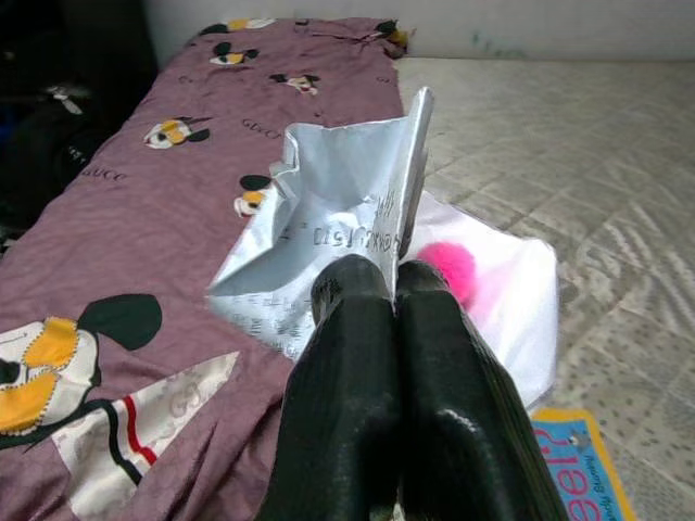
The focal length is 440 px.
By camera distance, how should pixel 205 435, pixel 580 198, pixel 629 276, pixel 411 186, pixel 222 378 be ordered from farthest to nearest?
pixel 580 198
pixel 629 276
pixel 222 378
pixel 205 435
pixel 411 186

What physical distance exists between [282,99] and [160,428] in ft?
2.61

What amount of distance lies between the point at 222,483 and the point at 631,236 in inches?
26.67

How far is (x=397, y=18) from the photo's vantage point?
50.35 inches

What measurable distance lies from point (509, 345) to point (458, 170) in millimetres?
764

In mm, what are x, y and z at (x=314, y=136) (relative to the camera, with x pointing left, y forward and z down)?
(9, 122, -33)

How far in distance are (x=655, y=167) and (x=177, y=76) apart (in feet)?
3.54

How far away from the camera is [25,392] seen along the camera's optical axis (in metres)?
0.46

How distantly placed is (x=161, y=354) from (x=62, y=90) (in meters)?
0.92

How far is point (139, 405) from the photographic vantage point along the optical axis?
0.40 m

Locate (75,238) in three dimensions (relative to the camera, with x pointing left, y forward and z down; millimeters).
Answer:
(407, 668, -28)

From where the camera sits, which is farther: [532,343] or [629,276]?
[629,276]

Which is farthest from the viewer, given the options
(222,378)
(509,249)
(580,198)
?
(580,198)

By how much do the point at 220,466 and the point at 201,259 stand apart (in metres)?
0.34

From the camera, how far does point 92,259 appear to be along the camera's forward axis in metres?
0.63

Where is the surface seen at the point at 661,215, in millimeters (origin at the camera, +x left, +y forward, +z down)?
(-525, 736, -69)

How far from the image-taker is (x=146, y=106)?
1.00m

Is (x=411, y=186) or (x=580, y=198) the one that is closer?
(x=411, y=186)

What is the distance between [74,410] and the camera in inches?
17.49

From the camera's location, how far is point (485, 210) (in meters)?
0.74

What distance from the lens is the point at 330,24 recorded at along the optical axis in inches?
49.93

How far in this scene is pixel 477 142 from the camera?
36.27 inches

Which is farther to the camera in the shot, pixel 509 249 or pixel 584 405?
pixel 584 405
